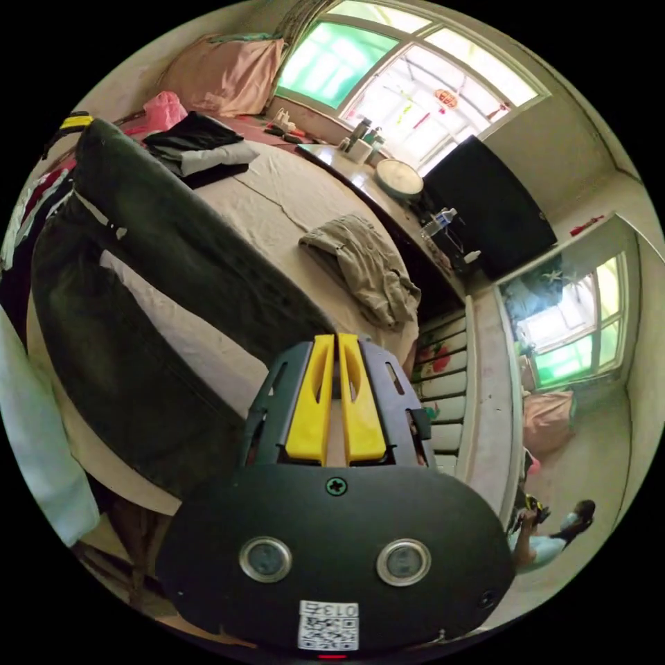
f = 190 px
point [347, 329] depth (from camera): 576 mm.
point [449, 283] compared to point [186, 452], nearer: Point [186, 452].
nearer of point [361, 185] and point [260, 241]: Point [260, 241].
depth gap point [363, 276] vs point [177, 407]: 313 mm.
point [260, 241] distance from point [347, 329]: 374 mm.
